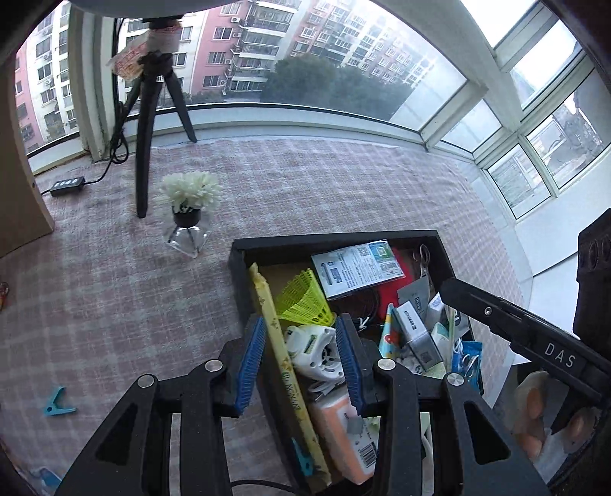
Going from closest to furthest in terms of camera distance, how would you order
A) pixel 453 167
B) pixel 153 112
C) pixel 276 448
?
1. pixel 153 112
2. pixel 276 448
3. pixel 453 167

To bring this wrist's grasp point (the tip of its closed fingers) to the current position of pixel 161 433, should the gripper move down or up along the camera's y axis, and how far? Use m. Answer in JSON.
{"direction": "down", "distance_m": 0.021}

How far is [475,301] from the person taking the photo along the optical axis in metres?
0.12

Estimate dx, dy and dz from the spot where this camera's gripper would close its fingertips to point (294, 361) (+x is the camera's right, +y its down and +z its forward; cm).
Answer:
(-0.7, 6.1, 7.3)

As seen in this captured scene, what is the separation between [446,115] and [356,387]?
823mm

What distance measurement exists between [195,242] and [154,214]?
0.240ft

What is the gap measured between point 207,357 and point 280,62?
449 millimetres

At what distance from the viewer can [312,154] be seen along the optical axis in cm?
39.5

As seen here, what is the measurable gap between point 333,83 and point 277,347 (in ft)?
1.58

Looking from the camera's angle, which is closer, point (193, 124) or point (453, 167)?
point (193, 124)

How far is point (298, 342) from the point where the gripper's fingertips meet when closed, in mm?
94

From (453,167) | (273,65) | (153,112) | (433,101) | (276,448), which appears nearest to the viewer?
(153,112)

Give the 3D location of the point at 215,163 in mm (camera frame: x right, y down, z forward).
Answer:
(-125, -139, 307)

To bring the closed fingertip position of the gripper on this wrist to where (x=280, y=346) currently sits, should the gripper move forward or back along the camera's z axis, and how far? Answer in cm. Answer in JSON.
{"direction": "forward", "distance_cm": 6.9}

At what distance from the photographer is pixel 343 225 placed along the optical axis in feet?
1.15

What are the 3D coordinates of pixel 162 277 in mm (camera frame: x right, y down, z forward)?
(-150, 20, 221)

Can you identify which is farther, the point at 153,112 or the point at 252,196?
the point at 252,196

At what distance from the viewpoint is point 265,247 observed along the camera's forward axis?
0.757ft

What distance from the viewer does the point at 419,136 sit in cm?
65.0

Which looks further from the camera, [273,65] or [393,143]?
[393,143]

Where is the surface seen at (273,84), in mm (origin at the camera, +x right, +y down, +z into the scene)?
(-51, -317, 337)

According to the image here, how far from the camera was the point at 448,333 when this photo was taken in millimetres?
271

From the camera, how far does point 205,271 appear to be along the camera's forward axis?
0.24 m

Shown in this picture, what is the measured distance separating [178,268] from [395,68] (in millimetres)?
575

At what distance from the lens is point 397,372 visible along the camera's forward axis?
0.07 m

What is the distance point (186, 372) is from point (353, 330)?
0.18m

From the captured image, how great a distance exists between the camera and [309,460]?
181 mm
